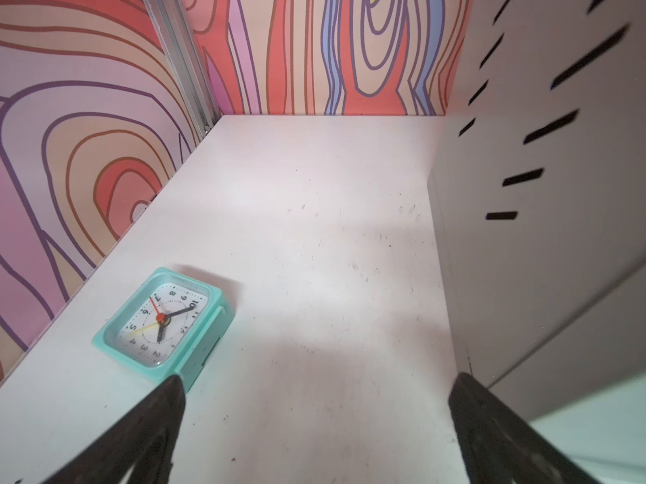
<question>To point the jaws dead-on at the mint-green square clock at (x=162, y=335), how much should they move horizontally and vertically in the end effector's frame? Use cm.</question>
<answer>left 9.3 centimeters and down 3.7 centimeters</answer>
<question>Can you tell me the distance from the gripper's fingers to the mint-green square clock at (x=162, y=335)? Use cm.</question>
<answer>11.9 centimeters</answer>
